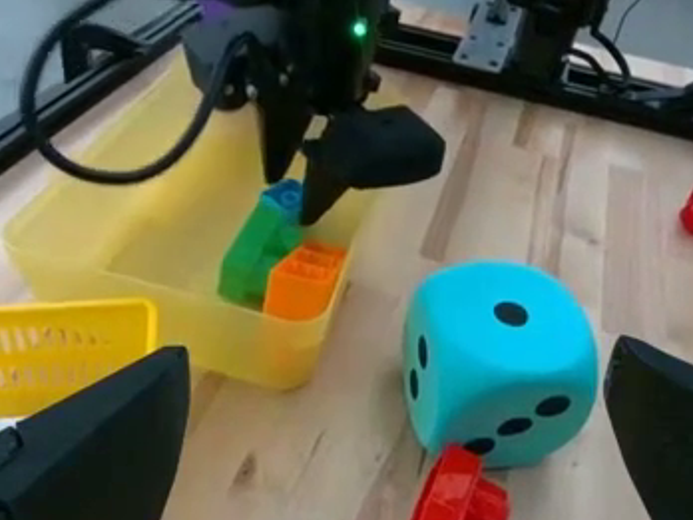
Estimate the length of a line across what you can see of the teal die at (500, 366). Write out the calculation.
Actual span ~ 10.6 cm
Edges: (500, 261), (500, 467)
Span in the image = 467 - 261 = 206 px
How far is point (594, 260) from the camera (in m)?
0.483
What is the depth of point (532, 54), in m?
0.640
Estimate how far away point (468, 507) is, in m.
0.293
